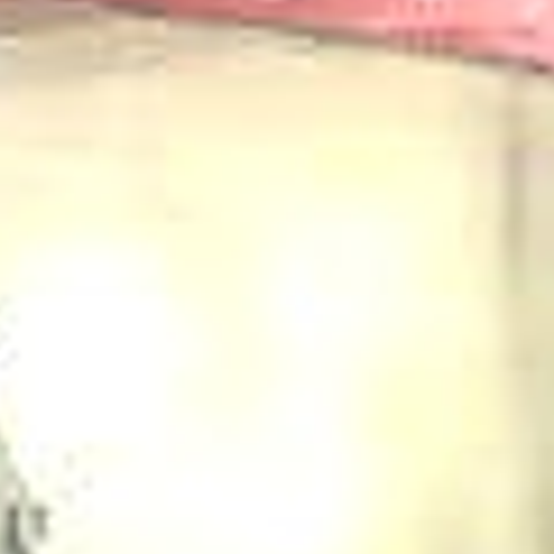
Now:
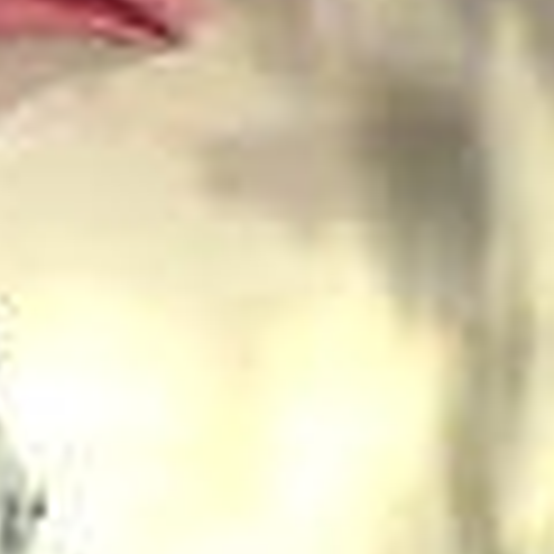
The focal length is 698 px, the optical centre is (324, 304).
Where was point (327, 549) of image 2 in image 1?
out of view
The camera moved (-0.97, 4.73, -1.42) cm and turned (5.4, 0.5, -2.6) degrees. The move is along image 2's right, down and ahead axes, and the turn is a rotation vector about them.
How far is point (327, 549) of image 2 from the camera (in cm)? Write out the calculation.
Match in image 1: out of view, so can't triangulate
Depth by eye: about 29.6 cm
